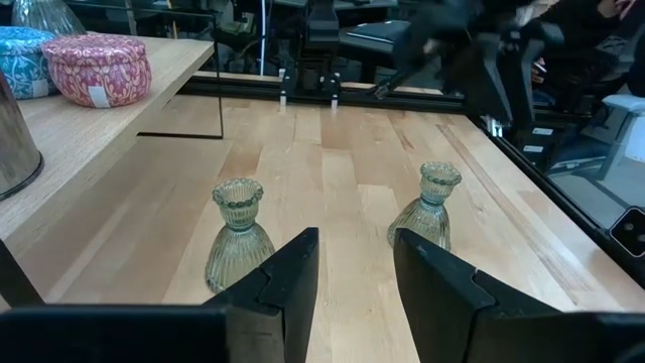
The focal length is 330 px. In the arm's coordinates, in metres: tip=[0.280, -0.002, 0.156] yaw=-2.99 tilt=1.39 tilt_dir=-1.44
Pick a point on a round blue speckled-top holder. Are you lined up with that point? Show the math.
Round blue speckled-top holder: pixel (23, 62)
Going straight down, the gripper lands: below the picture
Error right in the picture ≈ -0.220 m
Error up in the picture ≈ 0.150 m
Picture right, in the arm's axes = (cos(yaw), sin(yaw)) = (cos(-2.99), sin(-2.99)) = (-0.989, -0.151)
Picture up, in the arm's axes = (-sin(yaw), cos(yaw)) = (0.151, -0.989)
Move = error right · picture right + error up · picture up = -0.220 · (-0.989, -0.151) + 0.150 · (0.151, -0.989) = (0.240, -0.115) m
Goal = tip + move = (0.280, -0.002) + (0.240, -0.115) = (0.520, -0.117) m
Distance to move = √(0.240² + (-0.115)²) = 0.266 m
Lined up (within 0.02 m)? 0.266 ≥ 0.02, so no
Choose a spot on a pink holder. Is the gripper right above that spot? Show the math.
Pink holder: pixel (99, 66)
Going straight down, the gripper lands: below the picture
Error right in the picture ≈ -0.166 m
Error up in the picture ≈ 0.146 m
Picture right, in the arm's axes = (cos(yaw), sin(yaw)) = (cos(-2.99), sin(-2.99)) = (-0.989, -0.151)
Picture up, in the arm's axes = (-sin(yaw), cos(yaw)) = (0.151, -0.989)
Move = error right · picture right + error up · picture up = -0.166 · (-0.989, -0.151) + 0.146 · (0.151, -0.989) = (0.186, -0.119) m
Goal = tip + move = (0.280, -0.002) + (0.186, -0.119) = (0.466, -0.121) m
Distance to move = √(0.186² + (-0.119)²) = 0.221 m
Lined up (within 0.02 m)? 0.221 ≥ 0.02, so no
